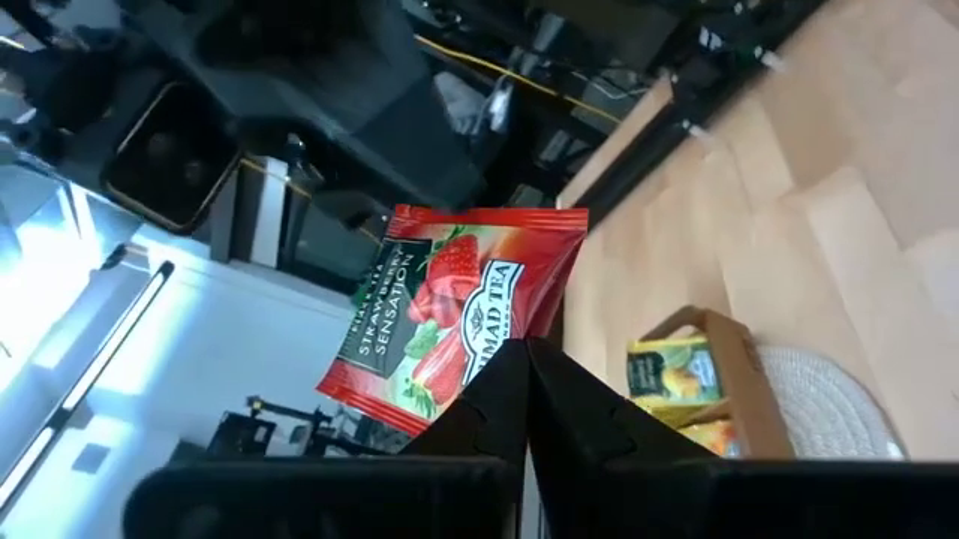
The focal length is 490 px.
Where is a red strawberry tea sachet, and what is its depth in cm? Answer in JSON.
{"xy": [471, 268], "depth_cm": 13.4}
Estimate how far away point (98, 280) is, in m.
4.08
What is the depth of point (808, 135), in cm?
44.2
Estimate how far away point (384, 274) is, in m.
0.15
